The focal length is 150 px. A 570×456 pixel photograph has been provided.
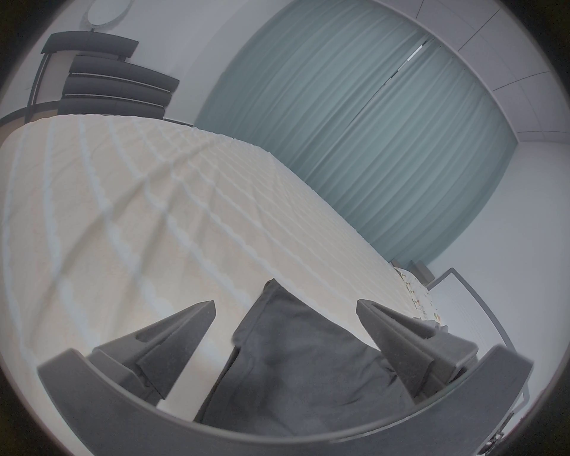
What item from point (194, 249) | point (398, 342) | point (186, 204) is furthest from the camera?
point (186, 204)

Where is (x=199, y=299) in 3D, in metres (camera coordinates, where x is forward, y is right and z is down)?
(0.147, -0.093, 0.077)

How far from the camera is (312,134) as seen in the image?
4.406ft

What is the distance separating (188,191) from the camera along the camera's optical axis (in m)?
0.250

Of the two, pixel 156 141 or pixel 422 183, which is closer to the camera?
pixel 156 141

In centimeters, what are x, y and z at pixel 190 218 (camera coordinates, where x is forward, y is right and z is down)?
(21.4, -14.3, -1.5)

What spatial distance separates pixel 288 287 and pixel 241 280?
0.272 ft

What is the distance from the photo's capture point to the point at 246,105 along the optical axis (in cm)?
141.6

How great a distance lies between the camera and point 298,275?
0.947 feet

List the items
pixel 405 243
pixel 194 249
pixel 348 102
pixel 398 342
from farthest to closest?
pixel 405 243, pixel 348 102, pixel 194 249, pixel 398 342

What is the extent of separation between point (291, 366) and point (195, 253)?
0.181 metres

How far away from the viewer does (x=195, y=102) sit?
1434 mm

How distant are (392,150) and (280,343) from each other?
1.671 m

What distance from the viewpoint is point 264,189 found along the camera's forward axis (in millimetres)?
495

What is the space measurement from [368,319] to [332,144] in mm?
1563

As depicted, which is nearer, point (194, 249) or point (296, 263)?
point (194, 249)

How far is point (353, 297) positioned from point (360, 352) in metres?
0.160

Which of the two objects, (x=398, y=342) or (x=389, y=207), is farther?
(x=389, y=207)

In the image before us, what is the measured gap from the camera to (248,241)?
0.268 m

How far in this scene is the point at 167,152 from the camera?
0.283m

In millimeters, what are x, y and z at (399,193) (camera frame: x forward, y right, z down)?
(1267, 1112, -337)

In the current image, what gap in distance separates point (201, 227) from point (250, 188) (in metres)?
0.250

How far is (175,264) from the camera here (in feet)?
0.501
